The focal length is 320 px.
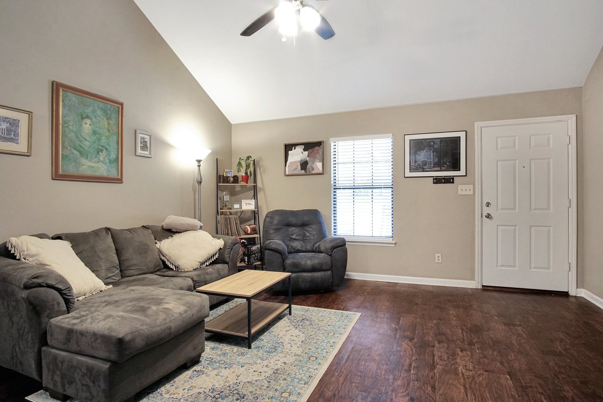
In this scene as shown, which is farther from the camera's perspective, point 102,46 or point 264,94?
point 264,94

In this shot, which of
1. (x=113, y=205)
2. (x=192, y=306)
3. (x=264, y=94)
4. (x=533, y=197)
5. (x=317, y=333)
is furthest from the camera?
(x=264, y=94)

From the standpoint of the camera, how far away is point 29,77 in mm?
2484

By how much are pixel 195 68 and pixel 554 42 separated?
400 centimetres

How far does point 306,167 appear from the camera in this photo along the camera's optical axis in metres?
4.71

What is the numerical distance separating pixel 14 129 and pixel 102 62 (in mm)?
1055

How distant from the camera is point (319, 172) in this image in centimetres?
464

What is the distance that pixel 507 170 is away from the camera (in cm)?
386

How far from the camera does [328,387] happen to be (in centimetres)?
189

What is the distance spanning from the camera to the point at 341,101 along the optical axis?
438 cm

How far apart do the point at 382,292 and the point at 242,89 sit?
3207mm

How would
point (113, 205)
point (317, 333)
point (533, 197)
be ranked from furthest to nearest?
point (533, 197), point (113, 205), point (317, 333)

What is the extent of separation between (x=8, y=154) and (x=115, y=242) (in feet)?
3.29

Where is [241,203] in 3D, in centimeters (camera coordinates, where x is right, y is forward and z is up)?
(-87, 470, -3)

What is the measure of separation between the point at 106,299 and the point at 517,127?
14.6 ft

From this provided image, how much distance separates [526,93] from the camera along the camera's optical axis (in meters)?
3.77

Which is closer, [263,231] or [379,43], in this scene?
[379,43]

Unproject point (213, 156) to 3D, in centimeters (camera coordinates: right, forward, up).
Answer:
(-128, 466, 64)

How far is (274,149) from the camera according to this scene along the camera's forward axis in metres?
4.91

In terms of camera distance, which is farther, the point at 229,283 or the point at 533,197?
the point at 533,197

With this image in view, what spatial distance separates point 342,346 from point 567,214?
10.2ft

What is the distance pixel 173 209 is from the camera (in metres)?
3.92

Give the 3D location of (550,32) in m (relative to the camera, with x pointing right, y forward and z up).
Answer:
(2.39, 3.10, 1.62)
